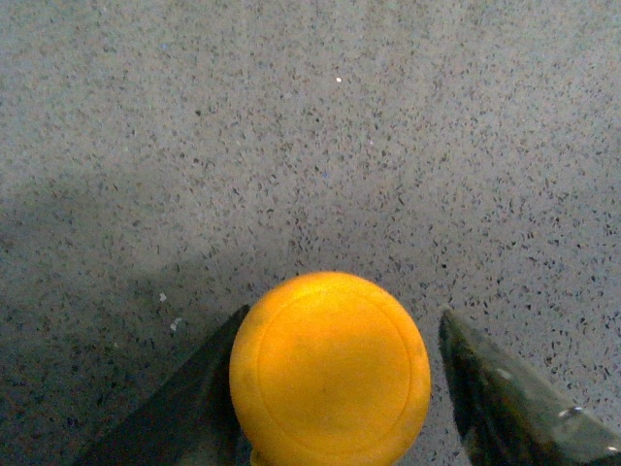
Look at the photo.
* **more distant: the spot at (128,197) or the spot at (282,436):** the spot at (128,197)
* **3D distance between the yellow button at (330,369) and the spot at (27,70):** 20.4 cm
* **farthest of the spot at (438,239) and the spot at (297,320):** the spot at (438,239)
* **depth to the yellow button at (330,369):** 7.3 cm
